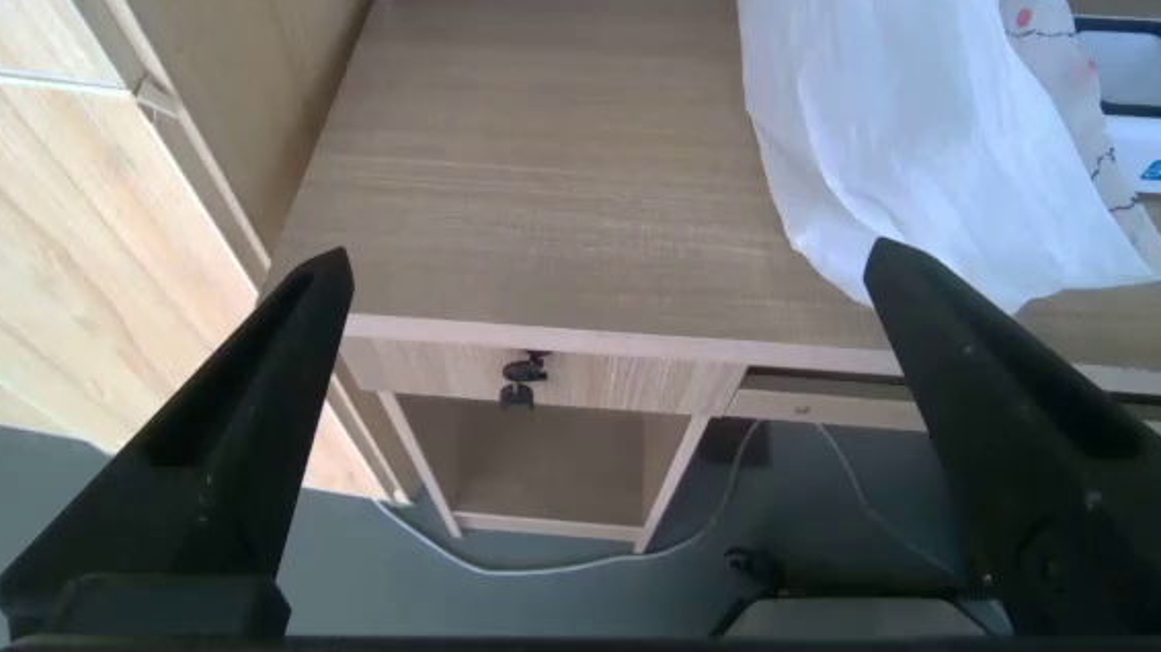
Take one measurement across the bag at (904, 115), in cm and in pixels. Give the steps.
Physical span ≈ 21.1 cm
Edge pixels: (763, 155), (1095, 63)
Apparent span = √((1095 − 763)² + (155 − 63)²) = 345 px
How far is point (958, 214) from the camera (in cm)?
34.5
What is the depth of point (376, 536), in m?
1.02
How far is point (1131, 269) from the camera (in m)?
0.32
